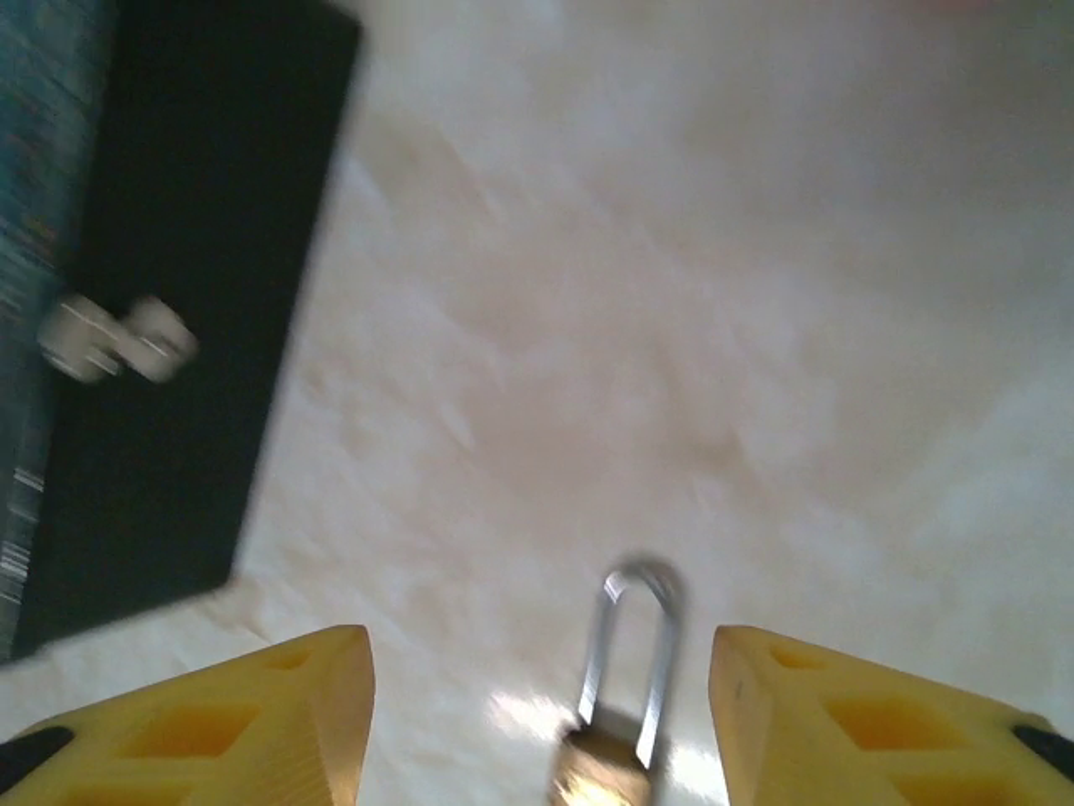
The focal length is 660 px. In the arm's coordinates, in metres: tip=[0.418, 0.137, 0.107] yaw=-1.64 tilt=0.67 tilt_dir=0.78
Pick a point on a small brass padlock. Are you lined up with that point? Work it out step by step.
Small brass padlock: at (606, 764)
Spot straight below the gripper: (725, 533)
Gap right in the image ≈ -0.031 m
Gap up in the image ≈ -0.069 m
Image right, in the arm's axes = (cos(yaw), sin(yaw)) = (cos(-1.64), sin(-1.64)) = (-0.069, -0.998)
Image up, in the arm's axes = (-sin(yaw), cos(yaw)) = (0.998, -0.069)
Move = gap right · image right + gap up · image up = -0.031 · (-0.069, -0.998) + (-0.069) · (0.998, -0.069) = (-0.067, 0.036) m
New position = tip + move = (0.418, 0.137) + (-0.067, 0.036) = (0.351, 0.173) m
Distance to move = √((-0.067)² + 0.036²) = 0.076 m
Lined up (within 0.02 m)? 0.076 ≥ 0.02, so no
